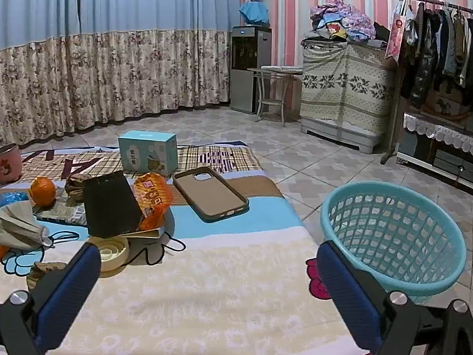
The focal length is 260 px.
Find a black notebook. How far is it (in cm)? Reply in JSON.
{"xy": [111, 204], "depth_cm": 30.0}
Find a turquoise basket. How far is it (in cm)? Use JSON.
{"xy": [393, 232], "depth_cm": 39.5}
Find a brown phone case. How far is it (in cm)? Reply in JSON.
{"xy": [210, 192], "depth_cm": 42.6}
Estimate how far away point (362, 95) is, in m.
1.762
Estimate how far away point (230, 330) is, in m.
0.205
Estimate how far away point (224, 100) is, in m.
3.266
